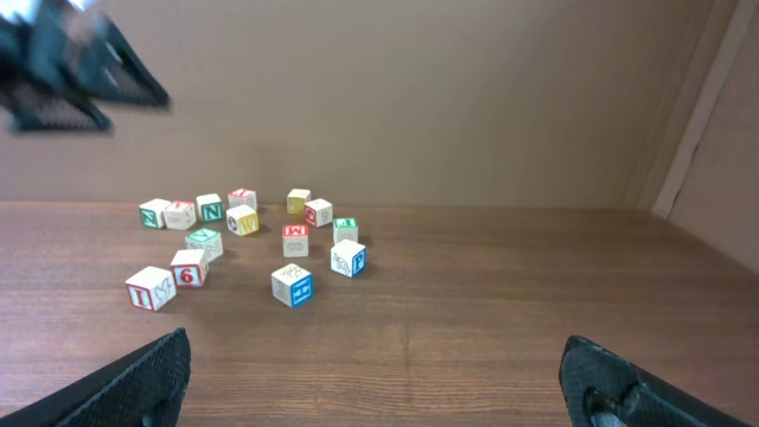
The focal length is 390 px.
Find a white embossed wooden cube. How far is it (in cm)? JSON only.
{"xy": [293, 231], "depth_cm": 48.4}
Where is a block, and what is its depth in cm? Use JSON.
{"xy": [151, 288], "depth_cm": 37.0}
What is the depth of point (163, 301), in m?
0.388
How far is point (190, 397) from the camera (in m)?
0.296
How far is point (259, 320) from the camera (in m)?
0.378
